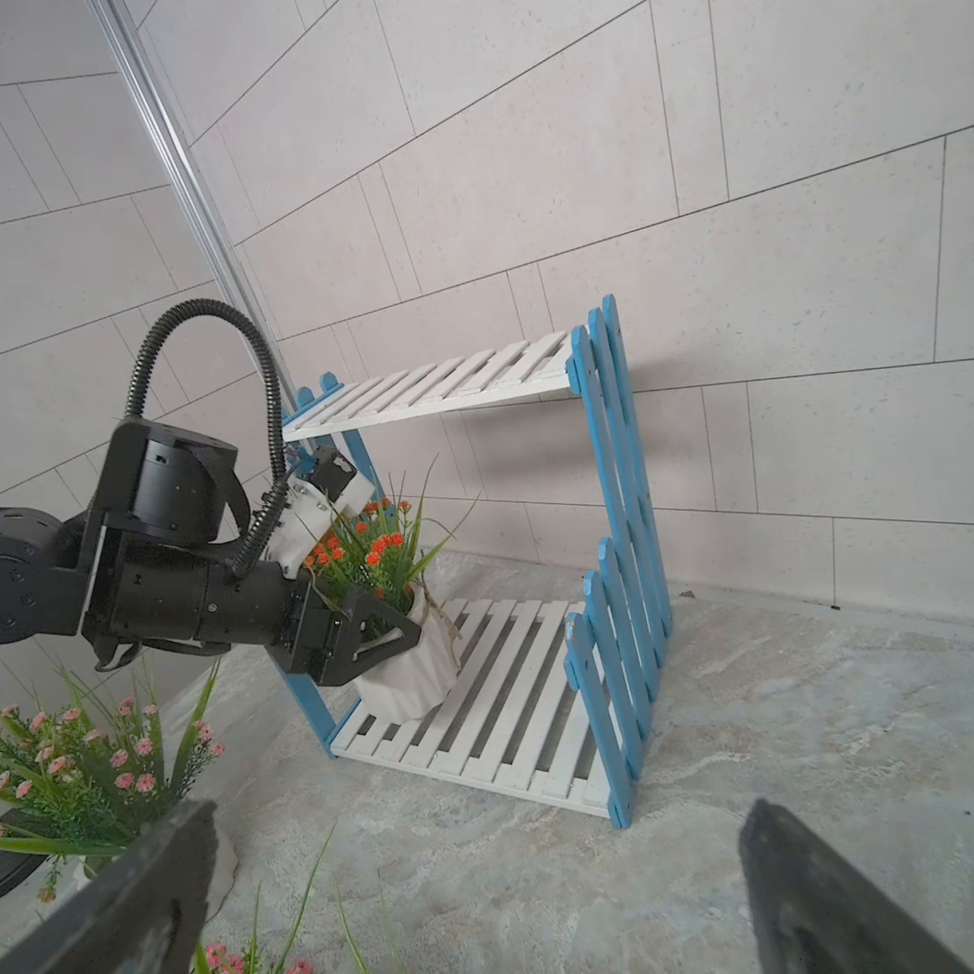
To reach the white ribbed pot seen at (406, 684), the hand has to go left.
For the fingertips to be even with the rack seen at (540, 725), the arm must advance 29.3 cm.
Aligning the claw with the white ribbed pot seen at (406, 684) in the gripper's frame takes 6.7 cm left and 25.5 cm down.
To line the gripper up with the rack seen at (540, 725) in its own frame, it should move 5.3 cm right and 28.5 cm down.
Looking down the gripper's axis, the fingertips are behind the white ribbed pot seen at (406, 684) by 30.8 cm.
